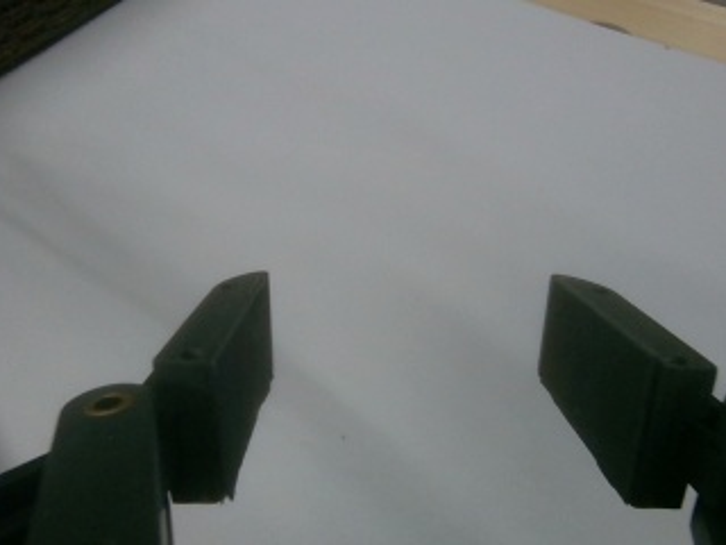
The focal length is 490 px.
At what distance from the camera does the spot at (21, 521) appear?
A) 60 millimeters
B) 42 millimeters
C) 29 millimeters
A
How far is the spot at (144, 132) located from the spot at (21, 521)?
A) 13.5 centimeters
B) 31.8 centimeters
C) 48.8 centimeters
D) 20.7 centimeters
B
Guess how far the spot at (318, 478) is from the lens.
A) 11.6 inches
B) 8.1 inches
B
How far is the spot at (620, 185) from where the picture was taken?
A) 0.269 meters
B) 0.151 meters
A
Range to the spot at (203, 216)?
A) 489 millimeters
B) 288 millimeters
B
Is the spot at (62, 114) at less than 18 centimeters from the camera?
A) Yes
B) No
B
